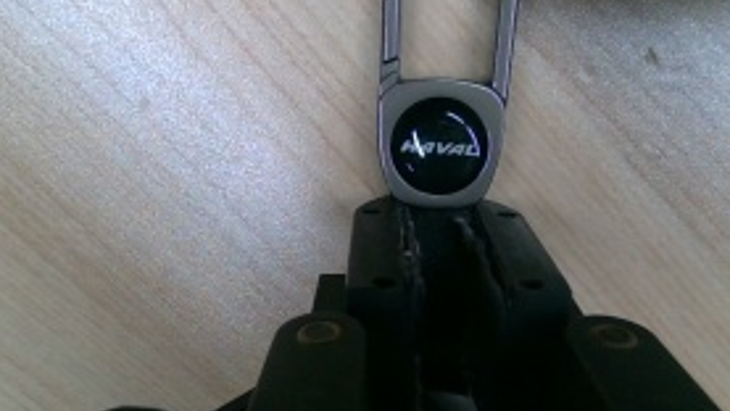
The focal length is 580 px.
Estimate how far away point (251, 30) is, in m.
0.10
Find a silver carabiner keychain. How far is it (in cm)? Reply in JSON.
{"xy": [438, 114], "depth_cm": 8.0}
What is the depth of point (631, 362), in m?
0.07
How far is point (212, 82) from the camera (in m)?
0.10
